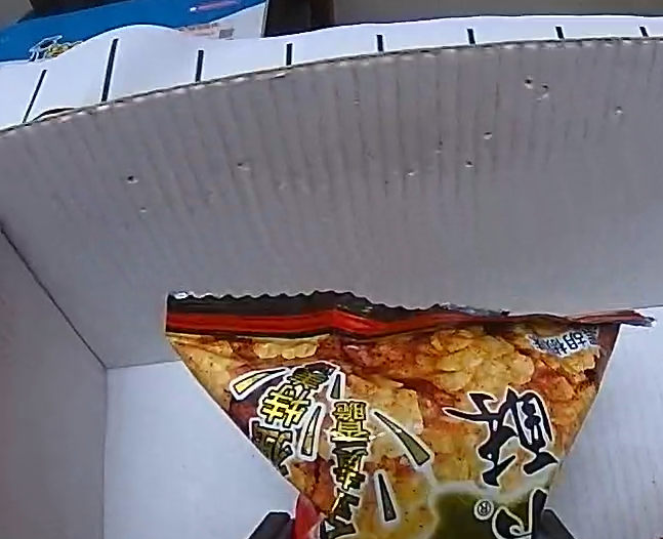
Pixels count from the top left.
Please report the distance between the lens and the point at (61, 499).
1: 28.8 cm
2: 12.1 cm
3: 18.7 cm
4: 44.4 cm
3
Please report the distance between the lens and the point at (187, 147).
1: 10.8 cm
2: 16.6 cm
2
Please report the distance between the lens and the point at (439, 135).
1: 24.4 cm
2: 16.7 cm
2
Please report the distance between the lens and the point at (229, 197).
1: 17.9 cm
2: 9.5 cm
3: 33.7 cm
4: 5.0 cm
1
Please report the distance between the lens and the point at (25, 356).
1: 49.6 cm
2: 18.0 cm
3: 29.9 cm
2
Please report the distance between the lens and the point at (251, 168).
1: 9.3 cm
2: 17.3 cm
2
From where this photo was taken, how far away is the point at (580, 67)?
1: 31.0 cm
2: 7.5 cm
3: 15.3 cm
3
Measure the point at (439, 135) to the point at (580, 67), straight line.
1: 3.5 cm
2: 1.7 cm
1
